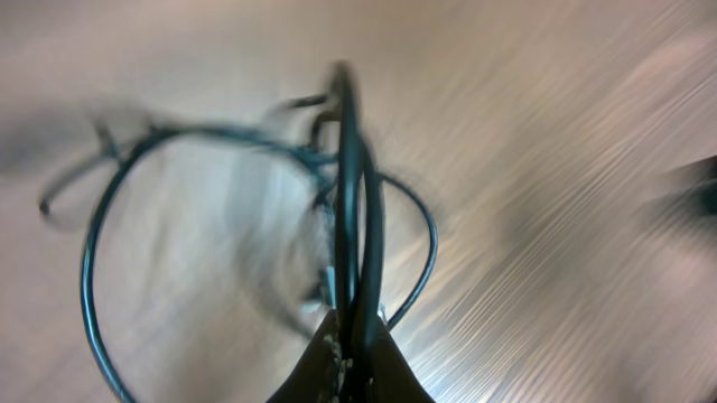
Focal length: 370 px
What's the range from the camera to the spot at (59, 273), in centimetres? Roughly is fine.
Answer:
29 centimetres
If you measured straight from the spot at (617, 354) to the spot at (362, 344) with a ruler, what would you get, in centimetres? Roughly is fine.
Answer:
46 centimetres
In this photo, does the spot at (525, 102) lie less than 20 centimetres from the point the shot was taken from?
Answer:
No
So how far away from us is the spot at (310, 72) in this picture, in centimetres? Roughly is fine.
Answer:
37 centimetres
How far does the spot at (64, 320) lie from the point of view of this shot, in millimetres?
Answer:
284 millimetres
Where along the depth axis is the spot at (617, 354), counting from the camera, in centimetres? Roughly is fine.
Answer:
41 centimetres
